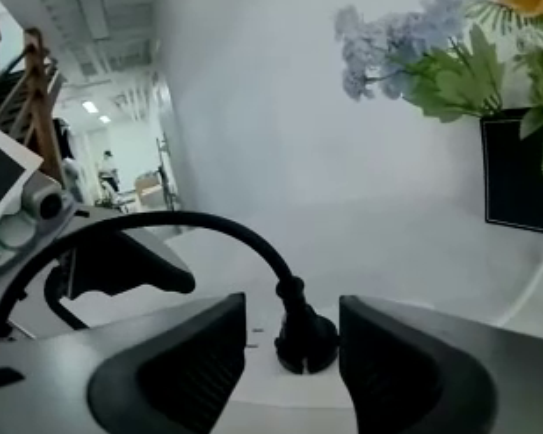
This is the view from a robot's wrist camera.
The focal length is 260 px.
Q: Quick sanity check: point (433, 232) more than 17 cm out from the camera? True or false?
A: true
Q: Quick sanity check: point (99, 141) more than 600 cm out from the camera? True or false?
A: false
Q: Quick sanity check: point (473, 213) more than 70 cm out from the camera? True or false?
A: false
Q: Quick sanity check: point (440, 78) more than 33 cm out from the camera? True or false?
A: false
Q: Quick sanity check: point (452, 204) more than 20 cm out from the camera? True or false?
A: true
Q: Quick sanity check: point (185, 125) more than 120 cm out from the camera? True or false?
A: true
